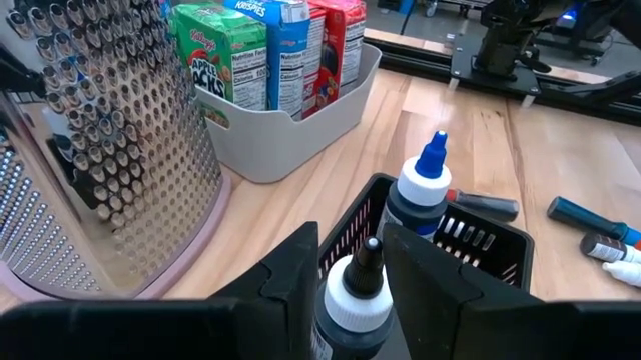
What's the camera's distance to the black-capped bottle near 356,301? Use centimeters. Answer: 12
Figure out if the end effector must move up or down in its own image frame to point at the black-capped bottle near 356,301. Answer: down
